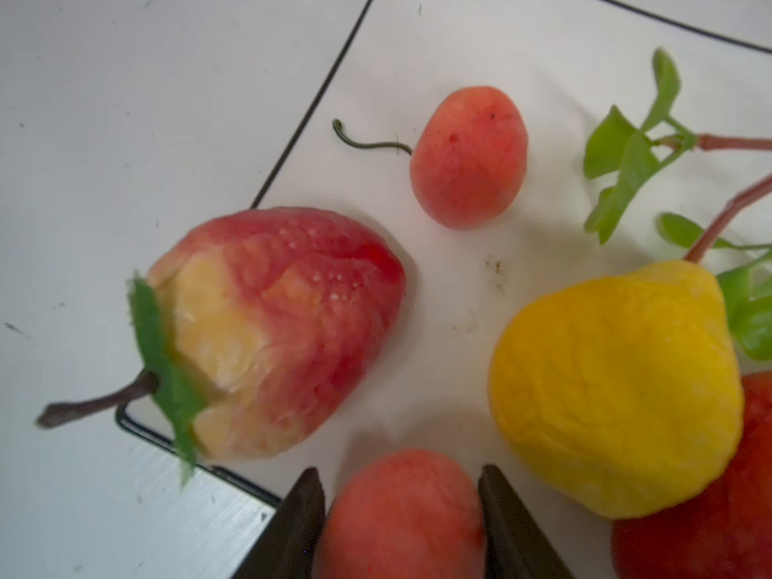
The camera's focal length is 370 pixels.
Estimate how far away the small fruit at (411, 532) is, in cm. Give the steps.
Actual span ≈ 3.2 cm
Edges: (323, 532), (484, 532)
Span in pixels = 484 - 323 = 161 px
Depth = focal length * actual span / span in pixels = 370 * 3.2 / 161 = 7.4 cm
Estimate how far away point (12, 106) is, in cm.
16.4
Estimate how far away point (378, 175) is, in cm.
14.3
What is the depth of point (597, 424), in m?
0.079
